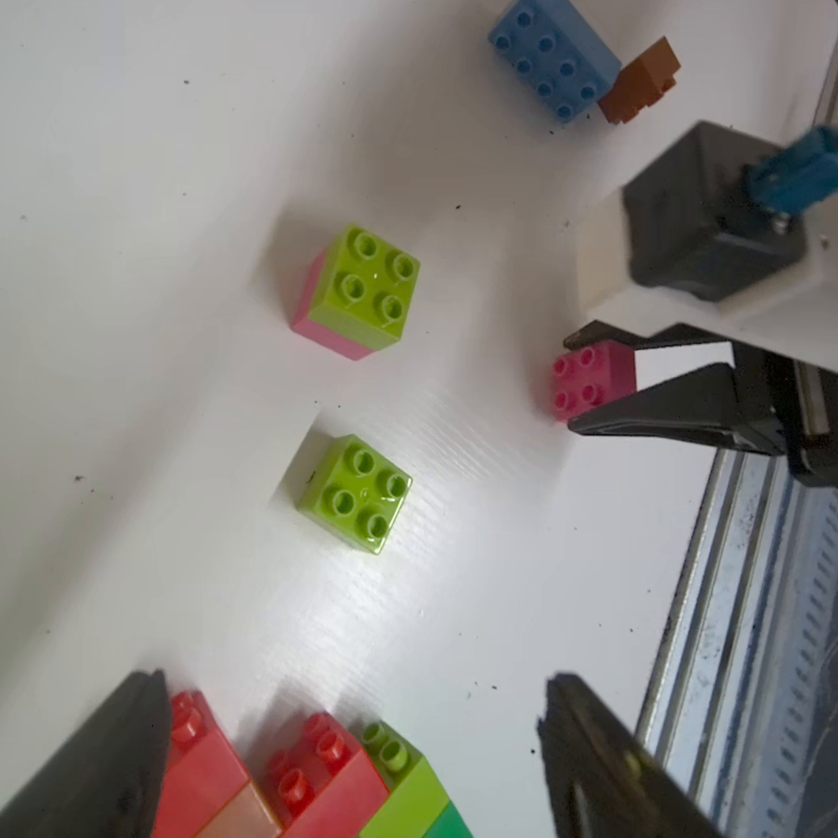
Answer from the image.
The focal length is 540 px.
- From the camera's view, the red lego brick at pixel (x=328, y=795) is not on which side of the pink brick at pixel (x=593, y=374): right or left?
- Right
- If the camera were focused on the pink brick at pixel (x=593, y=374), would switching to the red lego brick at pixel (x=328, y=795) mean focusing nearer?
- Yes
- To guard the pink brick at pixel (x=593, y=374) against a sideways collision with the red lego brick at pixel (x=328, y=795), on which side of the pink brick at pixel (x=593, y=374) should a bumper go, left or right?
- Left
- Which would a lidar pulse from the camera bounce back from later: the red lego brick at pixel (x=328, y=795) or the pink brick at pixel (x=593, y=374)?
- The pink brick
